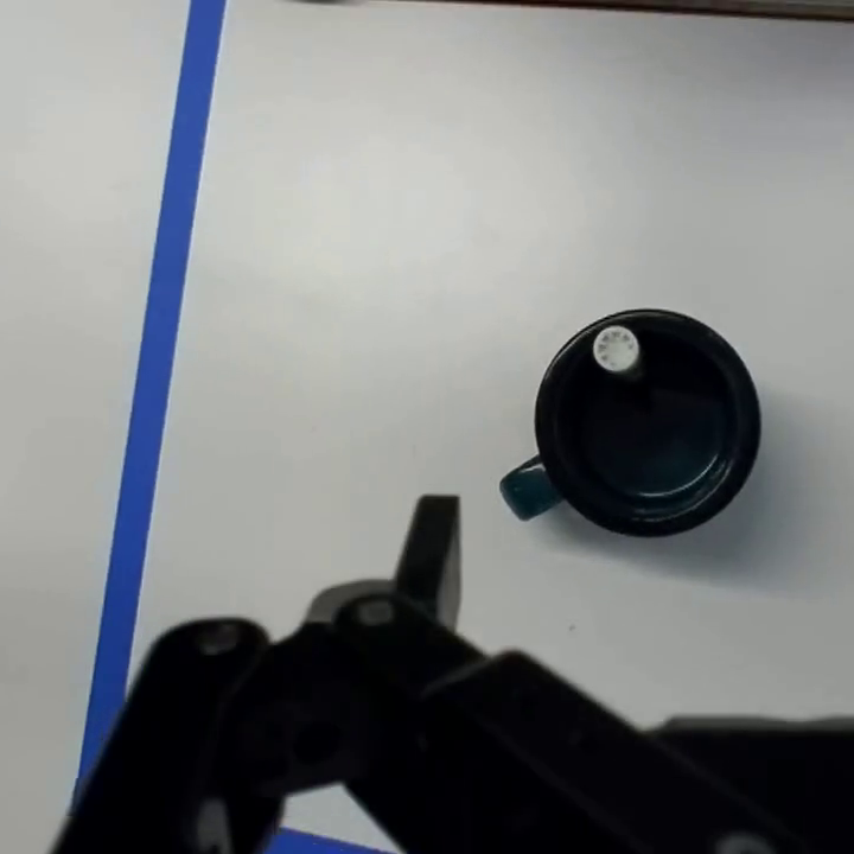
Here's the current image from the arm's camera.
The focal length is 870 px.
Question: If the photo were rotated 180 degrees, which side would the cup at <649, 422> end up on, left or right?
A. right
B. left
Answer: B

Question: Suppose a half-photo thumbnail must include the cup at <649, 422>. Which half, right or left, should it show?
A. right
B. left
Answer: A

